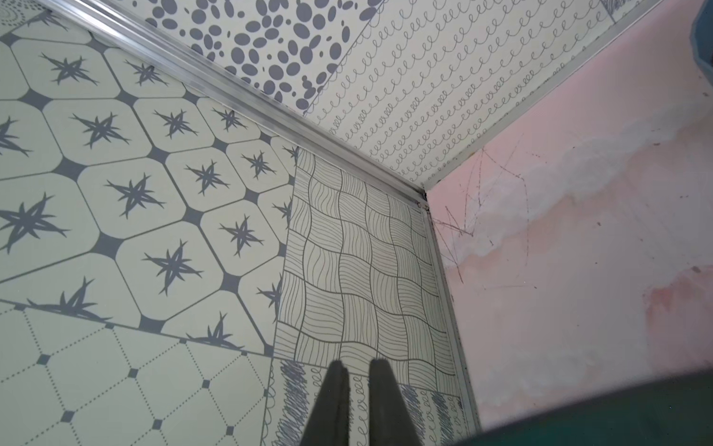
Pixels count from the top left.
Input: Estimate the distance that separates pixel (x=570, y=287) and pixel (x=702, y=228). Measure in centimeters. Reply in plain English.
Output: Just about 12.1 cm.
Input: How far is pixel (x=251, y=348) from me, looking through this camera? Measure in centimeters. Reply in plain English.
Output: It's roughly 32.1 cm from the lens.
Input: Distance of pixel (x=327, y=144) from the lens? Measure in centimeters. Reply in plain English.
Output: It's about 52.9 cm away.
